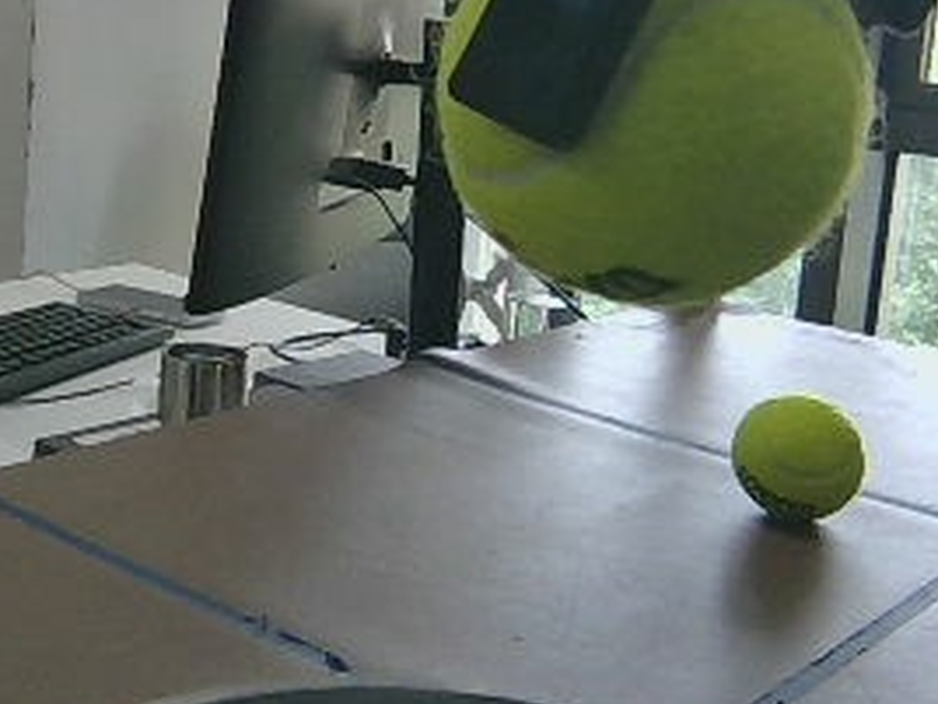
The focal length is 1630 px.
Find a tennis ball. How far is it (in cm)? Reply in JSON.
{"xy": [799, 457], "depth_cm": 84.7}
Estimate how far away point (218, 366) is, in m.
1.041
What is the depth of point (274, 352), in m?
1.506
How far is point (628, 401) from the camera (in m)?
1.079
